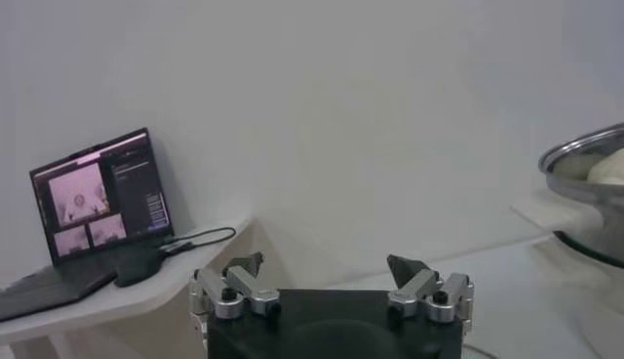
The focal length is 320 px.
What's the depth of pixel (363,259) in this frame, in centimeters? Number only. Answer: 69.8
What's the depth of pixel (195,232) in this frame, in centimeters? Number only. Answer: 70.9
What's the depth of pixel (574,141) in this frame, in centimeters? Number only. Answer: 40.5
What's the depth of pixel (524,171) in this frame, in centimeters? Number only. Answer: 60.9
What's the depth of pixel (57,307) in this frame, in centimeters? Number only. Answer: 48.2
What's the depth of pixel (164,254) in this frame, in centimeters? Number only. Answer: 55.9
